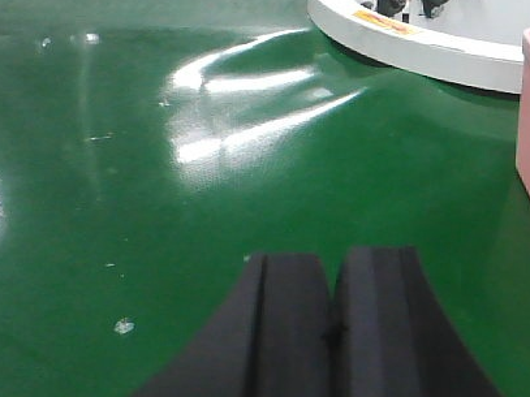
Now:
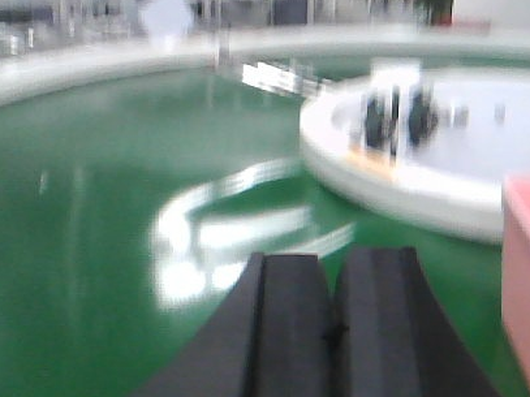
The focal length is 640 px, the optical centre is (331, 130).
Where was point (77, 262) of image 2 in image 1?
[85, 114]
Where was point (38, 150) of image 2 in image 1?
[39, 11]
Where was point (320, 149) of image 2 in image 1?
[331, 8]
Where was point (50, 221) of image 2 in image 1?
[55, 78]
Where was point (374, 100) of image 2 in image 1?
out of view
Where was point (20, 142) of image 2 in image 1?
[20, 4]
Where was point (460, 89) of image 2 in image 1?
out of view
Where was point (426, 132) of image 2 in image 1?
out of view
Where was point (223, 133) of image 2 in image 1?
out of view
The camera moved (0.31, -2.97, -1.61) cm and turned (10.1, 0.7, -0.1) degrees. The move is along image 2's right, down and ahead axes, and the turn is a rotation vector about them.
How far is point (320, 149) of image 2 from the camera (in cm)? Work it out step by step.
Same point in image 1: (331, 8)
Lens distortion: small
Without the rotation = (331, 8) rotated by (-10.1, -0.7, 0.1) degrees = (323, 122)
Disparity in y = 122 - 149 = -27 px
Pixels from centre = 122 - 130 = -8 px
Depth = (focal length × move down - pixels from centre × move ahead) / disparity = (640 × (-2.97) - (-8) × (-1.61)) / (-27) = (-1900.8 - 12.88) / (-27) = -1913.68 / (-27) = 70.9 cm
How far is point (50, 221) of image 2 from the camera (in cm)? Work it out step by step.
Same point in image 1: (55, 78)
Lens distortion: small
Without the rotation = (55, 78) rotated by (-10.1, -0.7, 0.1) degrees = (45, 191)
Disparity in y = 191 - 221 = -30 px
Pixels from centre = 191 - 130 = 61 px
Depth = (focal length × move down - pixels from centre × move ahead) / disparity = (640 × (-2.97) - 61 × (-1.61)) / (-30) = (-1900.8 - (-98.21)) / (-30) = -1802.59 / (-30) = 60.1 cm
